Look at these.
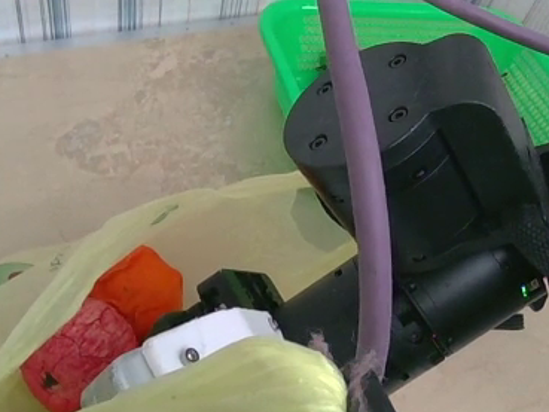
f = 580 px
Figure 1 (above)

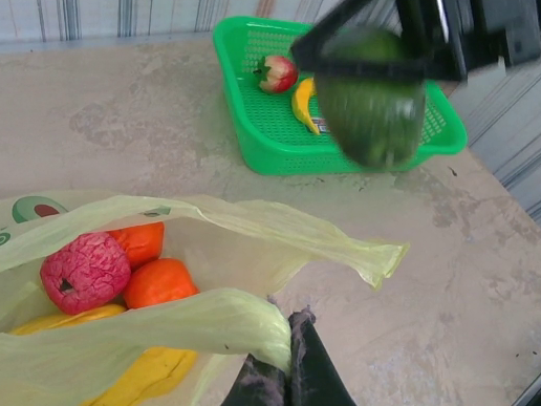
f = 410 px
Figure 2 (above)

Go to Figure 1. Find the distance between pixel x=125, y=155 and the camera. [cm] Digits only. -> 58.6
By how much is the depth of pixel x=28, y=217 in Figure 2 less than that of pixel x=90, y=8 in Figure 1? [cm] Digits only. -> 34.6
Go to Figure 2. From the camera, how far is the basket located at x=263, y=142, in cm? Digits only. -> 48.1
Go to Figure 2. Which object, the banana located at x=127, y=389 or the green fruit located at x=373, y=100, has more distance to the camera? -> banana
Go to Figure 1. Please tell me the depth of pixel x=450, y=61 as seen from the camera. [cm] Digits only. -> 17.1
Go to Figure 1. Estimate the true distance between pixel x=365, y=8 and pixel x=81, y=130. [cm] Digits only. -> 34.6
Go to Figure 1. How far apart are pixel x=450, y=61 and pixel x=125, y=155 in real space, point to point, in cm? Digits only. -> 45.9
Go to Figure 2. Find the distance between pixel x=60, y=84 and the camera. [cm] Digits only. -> 55.2
